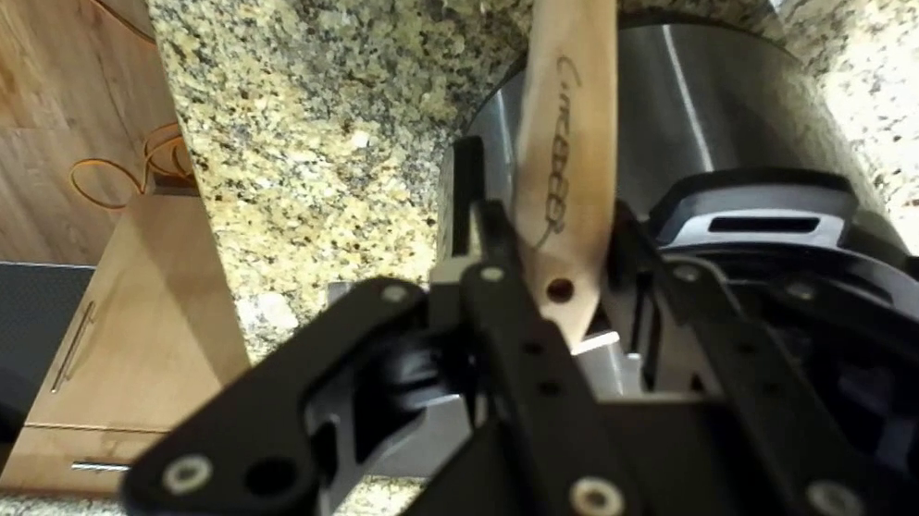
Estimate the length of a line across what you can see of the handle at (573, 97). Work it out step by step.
Actual span ~ 2.1 cm
Edges: (523, 95), (616, 100)
Span in pixels = sqrt((616 - 523)**2 + (100 - 95)**2) = 93 px
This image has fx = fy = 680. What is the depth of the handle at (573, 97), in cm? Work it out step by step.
Distance = focal length * actual span / span in pixels = 680 * 2.1 / 93 = 15.4 cm
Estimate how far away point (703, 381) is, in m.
0.10
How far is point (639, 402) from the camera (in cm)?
9.6
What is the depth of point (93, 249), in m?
2.08
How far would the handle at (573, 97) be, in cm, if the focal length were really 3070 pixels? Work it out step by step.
Distance = focal length * actual span / span in pixels = 3070 * 2.1 / 93 = 69.3 cm
